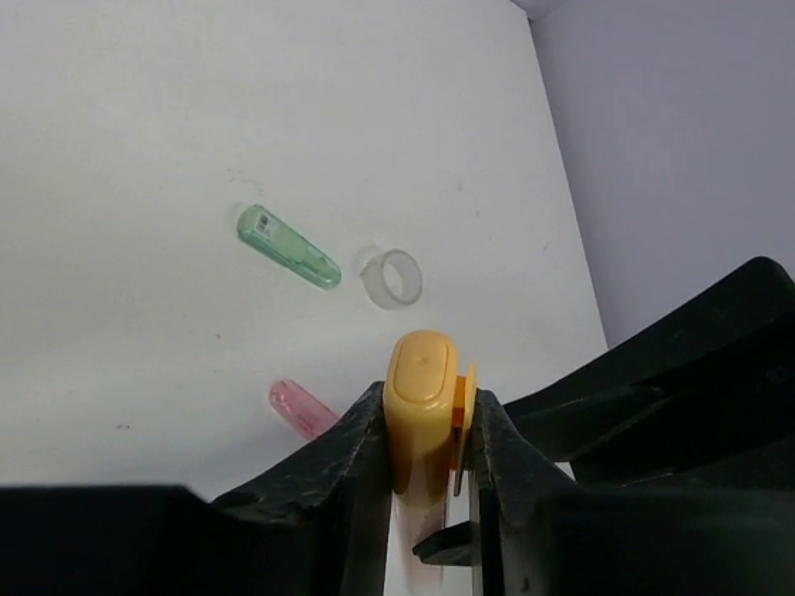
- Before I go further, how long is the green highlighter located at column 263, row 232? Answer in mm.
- The true length of the green highlighter located at column 263, row 232, not its pixel size, is 85 mm.
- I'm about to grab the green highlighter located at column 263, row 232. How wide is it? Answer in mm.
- For the green highlighter located at column 263, row 232, the width is 25 mm.
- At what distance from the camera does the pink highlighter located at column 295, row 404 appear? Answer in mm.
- From where the picture was taken, the pink highlighter located at column 295, row 404 is about 376 mm away.
